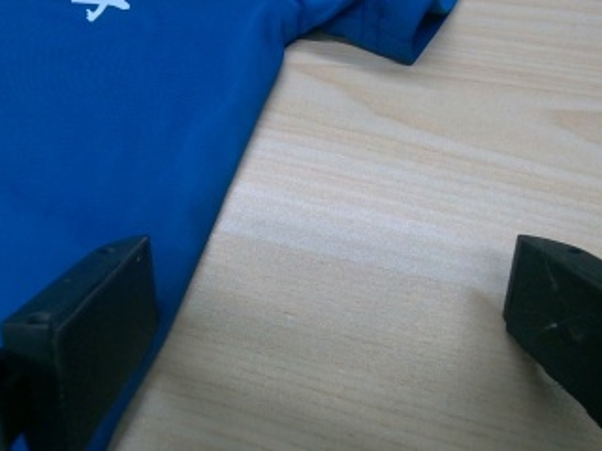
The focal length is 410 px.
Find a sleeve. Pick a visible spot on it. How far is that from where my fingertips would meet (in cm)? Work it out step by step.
Where the fingertips would meet: pixel (325, 249), depth ≈ 11.2 cm
Sleeve: pixel (392, 27), depth ≈ 13.6 cm
Forward = object depth - fingertip depth = 13.6 - 11.2 = 2.4 cm
Right of the fingertips ≈ 2.4 cm
Down from the fingertips ≈ -7.3 cm
Total distance = √(forward² + right² + down²) = √(2.4² + 2.4² + (-7.3)²) = 8.1 cm
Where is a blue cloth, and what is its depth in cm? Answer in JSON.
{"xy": [78, 111], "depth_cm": 14.1}
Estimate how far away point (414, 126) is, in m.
0.131
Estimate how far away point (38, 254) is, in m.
0.115
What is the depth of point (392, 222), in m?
0.115
